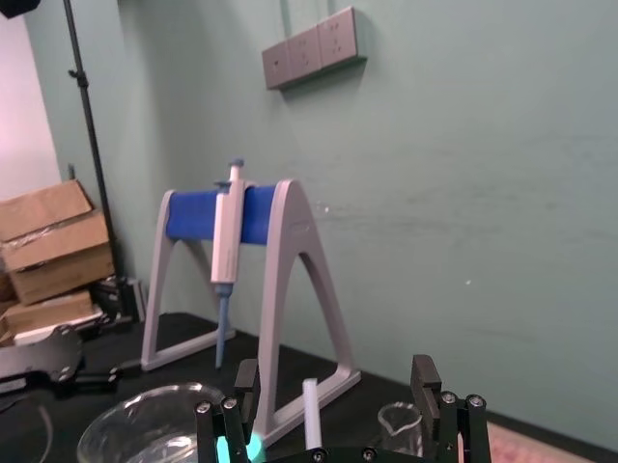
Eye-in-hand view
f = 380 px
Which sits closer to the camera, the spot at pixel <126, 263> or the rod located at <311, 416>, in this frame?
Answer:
the rod located at <311, 416>
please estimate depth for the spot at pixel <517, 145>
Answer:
581mm
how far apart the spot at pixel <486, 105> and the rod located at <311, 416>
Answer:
581mm
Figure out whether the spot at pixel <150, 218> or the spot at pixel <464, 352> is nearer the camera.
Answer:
the spot at pixel <464, 352>
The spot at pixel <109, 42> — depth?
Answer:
1477mm
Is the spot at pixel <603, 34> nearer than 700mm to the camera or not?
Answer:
yes
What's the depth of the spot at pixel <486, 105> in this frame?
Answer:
601mm
